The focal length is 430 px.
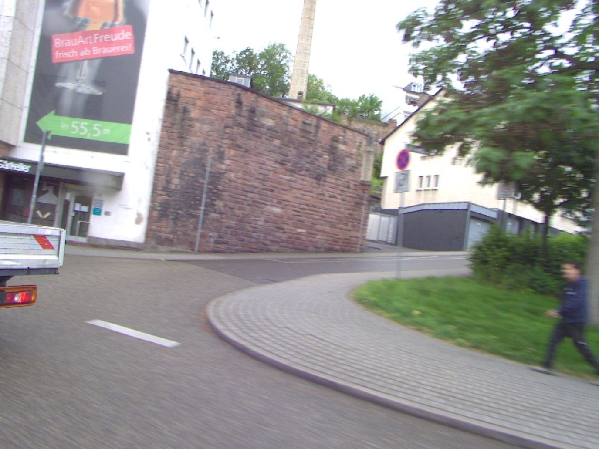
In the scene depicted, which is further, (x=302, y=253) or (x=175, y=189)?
(x=302, y=253)

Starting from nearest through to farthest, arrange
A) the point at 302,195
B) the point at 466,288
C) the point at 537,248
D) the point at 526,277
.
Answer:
the point at 466,288
the point at 526,277
the point at 537,248
the point at 302,195

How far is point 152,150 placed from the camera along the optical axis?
59.1 ft

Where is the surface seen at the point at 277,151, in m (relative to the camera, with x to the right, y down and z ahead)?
(-1.01, -3.20, 19.72)

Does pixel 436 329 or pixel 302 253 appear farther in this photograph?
pixel 302 253

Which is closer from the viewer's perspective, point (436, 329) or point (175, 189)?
point (436, 329)

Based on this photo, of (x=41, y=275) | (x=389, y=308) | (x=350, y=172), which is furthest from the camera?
(x=350, y=172)

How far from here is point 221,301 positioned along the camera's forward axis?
26.5 feet

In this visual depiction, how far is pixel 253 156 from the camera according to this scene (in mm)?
18989

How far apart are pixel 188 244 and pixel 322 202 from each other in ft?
23.2

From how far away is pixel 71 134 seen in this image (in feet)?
59.3

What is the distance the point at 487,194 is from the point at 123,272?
2788 cm

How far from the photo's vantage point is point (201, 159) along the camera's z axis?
59.0ft

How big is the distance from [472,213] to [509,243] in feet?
52.8

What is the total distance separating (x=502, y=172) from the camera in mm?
7365

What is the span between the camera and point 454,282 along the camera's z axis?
12694mm

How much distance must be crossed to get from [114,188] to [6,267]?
48.9ft

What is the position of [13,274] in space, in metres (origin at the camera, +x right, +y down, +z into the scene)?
(-2.53, 0.42, 3.63)

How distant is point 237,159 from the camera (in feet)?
60.6

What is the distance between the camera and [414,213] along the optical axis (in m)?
33.3

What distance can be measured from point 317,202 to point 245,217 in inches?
159

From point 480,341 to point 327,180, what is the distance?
14.6m

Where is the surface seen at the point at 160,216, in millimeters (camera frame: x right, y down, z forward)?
(-5733, -307, 17473)
